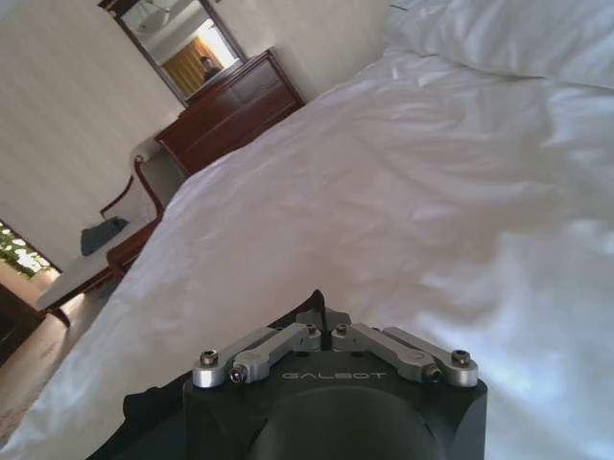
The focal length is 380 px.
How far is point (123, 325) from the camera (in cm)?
71.7
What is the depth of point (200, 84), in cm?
323.6
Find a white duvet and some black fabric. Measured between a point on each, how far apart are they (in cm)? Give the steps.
White duvet: at (437, 194), depth ≈ 46.6 cm
Black fabric: at (94, 237), depth ≈ 356.5 cm
Difference across the image ≈ 215.7 cm
Depth difference = 356.5 - 46.6 = 309.9 cm
Straight-line distance = sqrt(difference across the image^2 + depth difference^2) = sqrt(215.7^2 + 309.9^2) = 377.6 cm
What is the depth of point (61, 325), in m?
3.769
